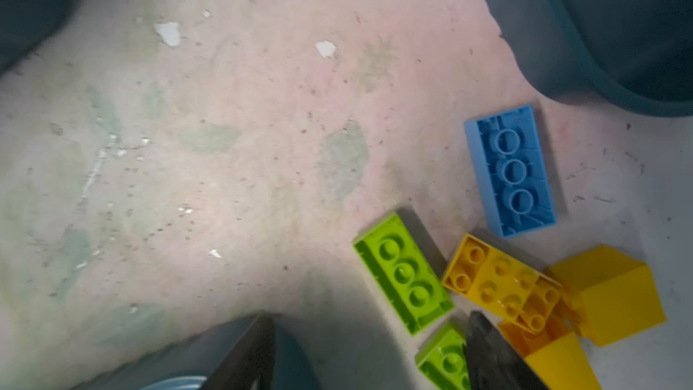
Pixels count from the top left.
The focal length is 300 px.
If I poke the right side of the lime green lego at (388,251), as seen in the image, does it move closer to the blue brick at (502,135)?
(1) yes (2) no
(2)

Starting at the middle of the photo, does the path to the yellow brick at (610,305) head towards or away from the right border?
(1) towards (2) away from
(1)

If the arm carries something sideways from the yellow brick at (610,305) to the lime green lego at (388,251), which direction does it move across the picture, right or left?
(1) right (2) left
(2)

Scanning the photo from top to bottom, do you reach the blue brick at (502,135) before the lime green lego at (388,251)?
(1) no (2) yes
(2)

